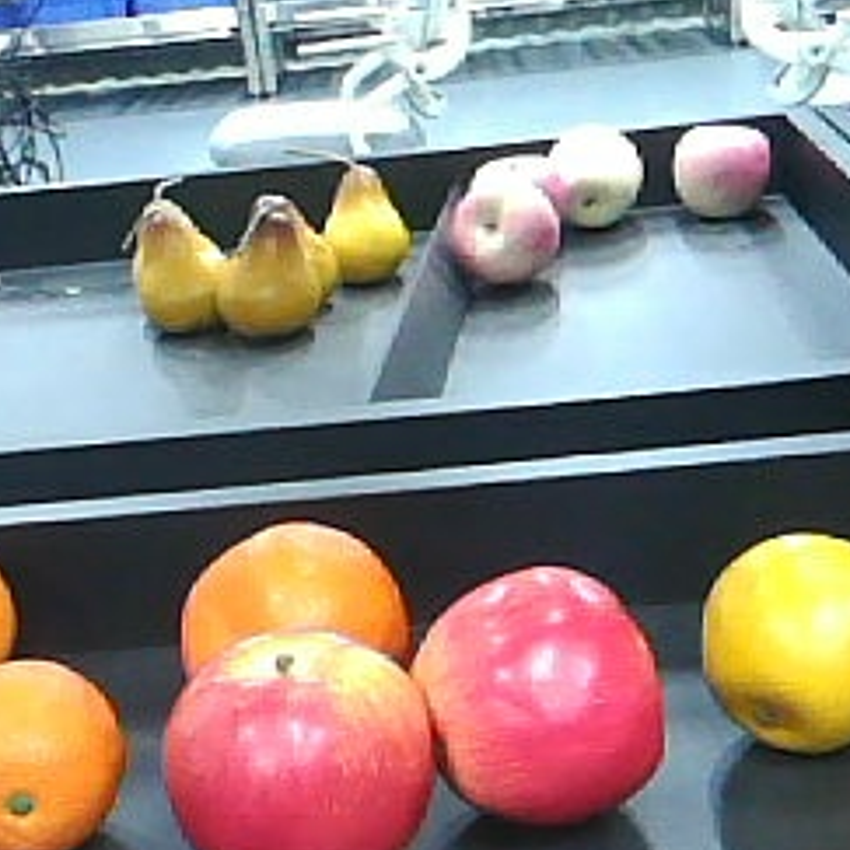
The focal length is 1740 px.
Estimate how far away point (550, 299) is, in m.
1.28
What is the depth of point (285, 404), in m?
1.13
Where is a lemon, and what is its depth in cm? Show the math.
Position in the image: (813, 627)
Edges: (815, 536), (815, 750)
Size in pixels = 750 - 536 = 214 px
Actual size ≈ 8.0 cm
Distance = focal length · actual size / size in pixels = 1740 · 8.0 / 214 = 65.0 cm
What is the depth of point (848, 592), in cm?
63.4
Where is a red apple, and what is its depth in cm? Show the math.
Position in the image: (299, 750)
Edges: (166, 767), (431, 767)
Size in pixels = 431 - 166 = 265 px
Actual size ≈ 9.1 cm
Distance = focal length · actual size / size in pixels = 1740 · 9.1 / 265 = 59.8 cm
